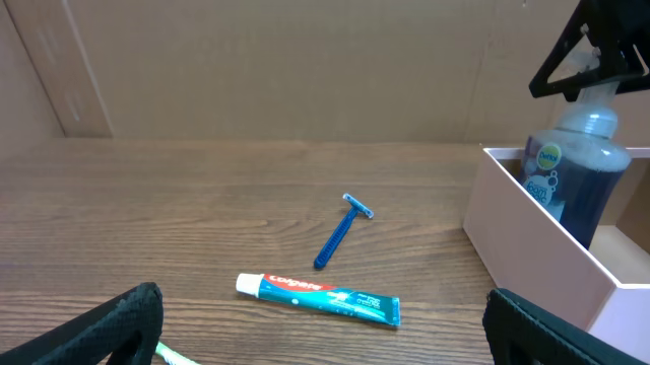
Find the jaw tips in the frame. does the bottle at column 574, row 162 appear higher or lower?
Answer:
higher
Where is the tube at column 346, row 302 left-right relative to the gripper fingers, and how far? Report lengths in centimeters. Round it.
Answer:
right by 2 cm
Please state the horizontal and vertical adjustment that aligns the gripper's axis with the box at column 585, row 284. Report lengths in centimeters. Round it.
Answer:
right by 16 cm, down by 7 cm
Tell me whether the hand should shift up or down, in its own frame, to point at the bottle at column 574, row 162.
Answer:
down
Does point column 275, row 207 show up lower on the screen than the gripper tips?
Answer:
no
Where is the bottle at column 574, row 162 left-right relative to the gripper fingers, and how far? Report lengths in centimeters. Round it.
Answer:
right by 20 cm
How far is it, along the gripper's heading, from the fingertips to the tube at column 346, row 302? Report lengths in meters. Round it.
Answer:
0.13 m
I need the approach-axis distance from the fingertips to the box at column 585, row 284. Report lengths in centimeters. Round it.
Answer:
8 cm
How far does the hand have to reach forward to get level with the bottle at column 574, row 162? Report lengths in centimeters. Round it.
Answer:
17 cm
